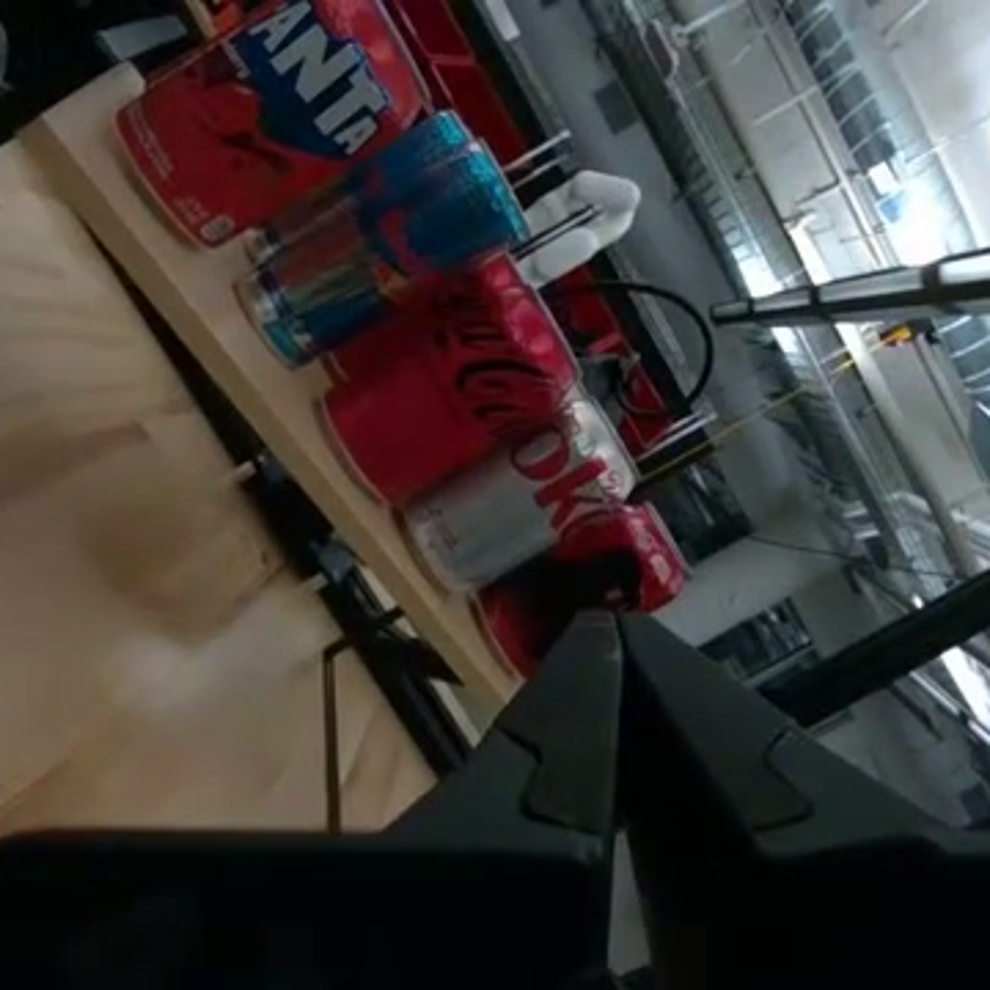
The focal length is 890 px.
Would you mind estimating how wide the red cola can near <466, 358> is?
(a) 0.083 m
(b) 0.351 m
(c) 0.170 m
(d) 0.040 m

a

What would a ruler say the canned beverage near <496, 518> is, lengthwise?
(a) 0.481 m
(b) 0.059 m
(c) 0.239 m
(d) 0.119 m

d

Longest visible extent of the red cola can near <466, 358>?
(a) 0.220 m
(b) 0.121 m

b

